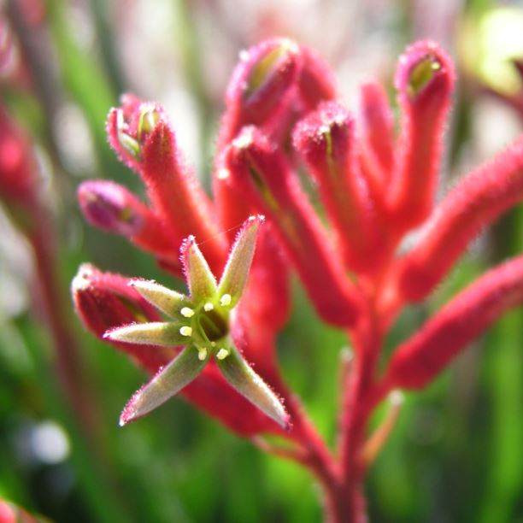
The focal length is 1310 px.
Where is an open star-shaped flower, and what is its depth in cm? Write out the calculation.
Position in the image: (198, 330)
Edges: (145, 414), (251, 217)
Apparent span = √((251 − 145)² + (414 − 217)²) = 224 px
Real span ≈ 2.4 cm
Distance from the camera = focal length × real span ÷ apparent span = 1310 × 2.4 ÷ 224 = 14.0 cm
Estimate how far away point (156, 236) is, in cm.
15.6
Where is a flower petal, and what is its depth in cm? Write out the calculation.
Position in the image: (240, 261)
Edges: (230, 306), (255, 215)
Apparent span = √((255 − 230)² + (306 − 215)²) = 94 px
Real span ≈ 1.0 cm
Distance from the camera = focal length × real span ÷ apparent span = 1310 × 1.0 ÷ 94 = 13.9 cm
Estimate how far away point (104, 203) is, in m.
0.154
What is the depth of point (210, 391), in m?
0.156
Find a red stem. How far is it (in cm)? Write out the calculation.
Position in the image: (60, 325)
Edges: (34, 226), (89, 431)
Apparent span = √((89 − 34)² + (431 − 226)²) = 212 px
Real span ≈ 3.6 cm
Distance from the camera = focal length × real span ÷ apparent span = 1310 × 3.6 ÷ 212 = 22.2 cm
